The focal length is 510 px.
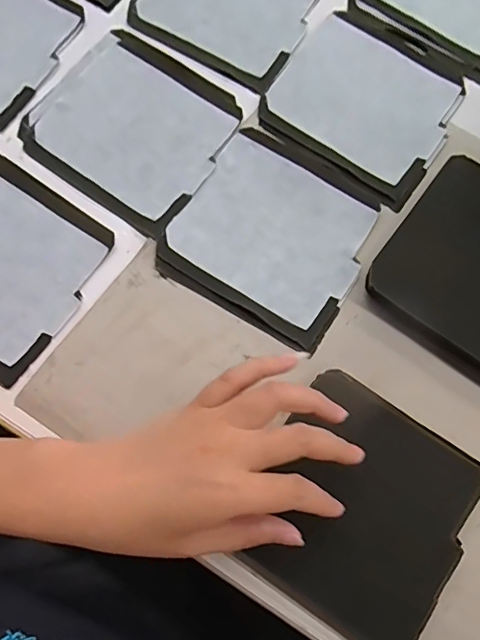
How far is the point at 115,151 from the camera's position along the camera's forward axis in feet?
1.37

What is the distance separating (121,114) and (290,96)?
134 mm

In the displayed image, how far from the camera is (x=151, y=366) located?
1.182ft

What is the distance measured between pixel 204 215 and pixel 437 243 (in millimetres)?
171

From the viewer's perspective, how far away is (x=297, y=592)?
30.9 cm

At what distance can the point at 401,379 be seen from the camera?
35.5 cm

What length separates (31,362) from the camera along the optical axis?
35.9cm

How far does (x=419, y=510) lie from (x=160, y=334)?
0.697ft

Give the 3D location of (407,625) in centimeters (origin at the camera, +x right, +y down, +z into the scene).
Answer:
(10.2, 18.6, 28.9)

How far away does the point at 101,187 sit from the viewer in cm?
40.6

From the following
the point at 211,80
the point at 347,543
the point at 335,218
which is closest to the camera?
the point at 347,543

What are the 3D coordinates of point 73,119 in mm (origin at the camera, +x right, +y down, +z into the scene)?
(-127, -152, 428)

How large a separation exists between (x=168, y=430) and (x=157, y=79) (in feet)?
0.99

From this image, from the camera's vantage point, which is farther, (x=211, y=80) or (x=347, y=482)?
(x=211, y=80)

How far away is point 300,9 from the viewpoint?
0.46 m

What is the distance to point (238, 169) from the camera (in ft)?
1.33

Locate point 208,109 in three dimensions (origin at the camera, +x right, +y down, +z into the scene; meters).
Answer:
(-0.023, -0.162, 0.427)

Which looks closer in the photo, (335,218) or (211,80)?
(335,218)

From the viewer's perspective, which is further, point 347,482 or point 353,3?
point 353,3

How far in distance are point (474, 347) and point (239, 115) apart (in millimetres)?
252

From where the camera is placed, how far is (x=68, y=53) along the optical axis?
448 millimetres

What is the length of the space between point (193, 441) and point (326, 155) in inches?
10.12

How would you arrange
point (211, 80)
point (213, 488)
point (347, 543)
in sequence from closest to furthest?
point (213, 488) < point (347, 543) < point (211, 80)
